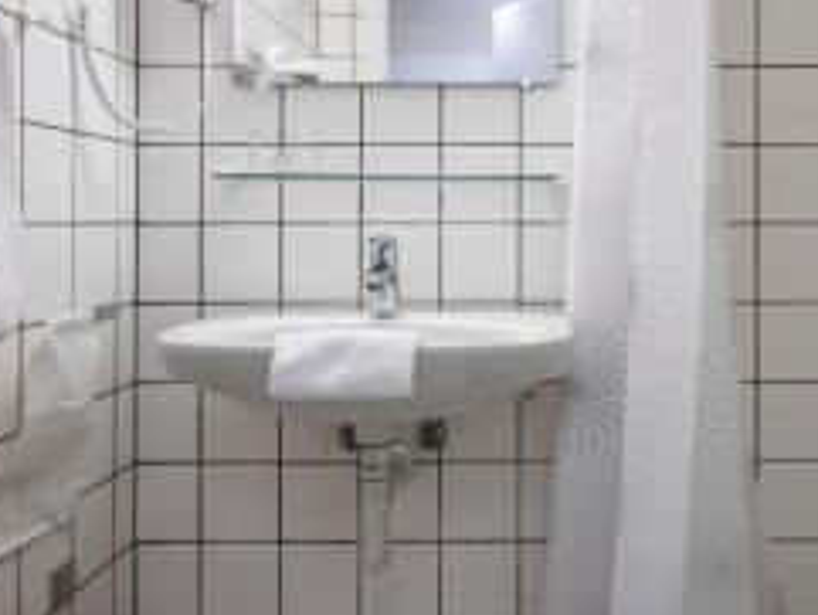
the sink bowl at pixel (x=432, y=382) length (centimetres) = 58
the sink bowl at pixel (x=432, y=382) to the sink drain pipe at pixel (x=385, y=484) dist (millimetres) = 395
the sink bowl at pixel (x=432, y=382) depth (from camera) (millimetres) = 1631
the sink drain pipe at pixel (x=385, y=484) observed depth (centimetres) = 195
